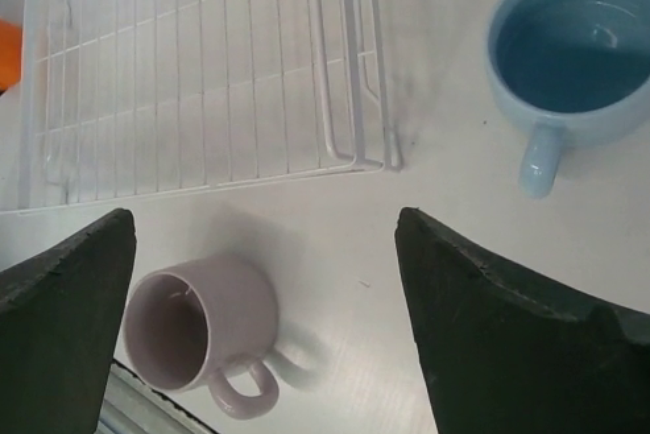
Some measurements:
Query: Relative to the light blue cup at [583, 34], does the gripper go toward or away from it when sliding slightly right in the camera's view?
[1] toward
[2] away from
Result: 1
Query: Moving sideways at a steady speed, the dish rack at [203, 50] would exit the picture slowest by heading which way, left or right?
[1] right
[2] left
Result: 1
Query: If a crop mistakenly cut the part of the dish rack at [203, 50] out of the photo, which half was removed, left or right?
[1] right
[2] left
Result: 2
